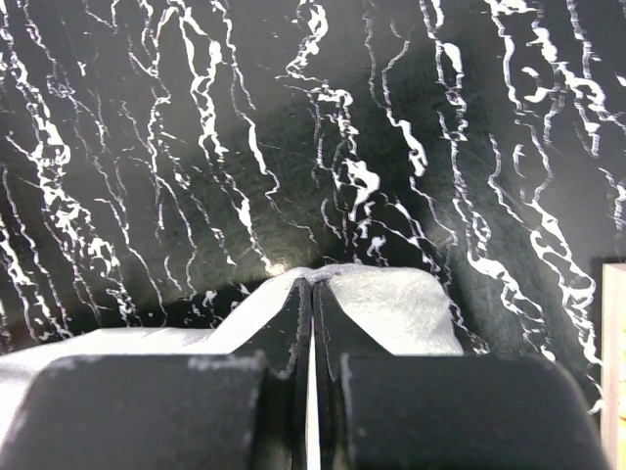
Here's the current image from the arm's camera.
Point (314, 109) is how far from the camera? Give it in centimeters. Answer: Point (314, 109) is at a depth of 36.3 cm.
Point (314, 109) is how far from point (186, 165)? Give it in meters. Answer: The direct distance between point (186, 165) and point (314, 109) works out to 0.148 m.
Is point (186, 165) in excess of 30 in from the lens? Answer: no
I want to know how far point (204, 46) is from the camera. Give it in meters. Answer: The distance from the camera to point (204, 46) is 0.378 m.
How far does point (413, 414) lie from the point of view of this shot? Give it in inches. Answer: From the viewpoint of this photo, point (413, 414) is 1.2 in away.
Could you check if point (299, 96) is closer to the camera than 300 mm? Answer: no
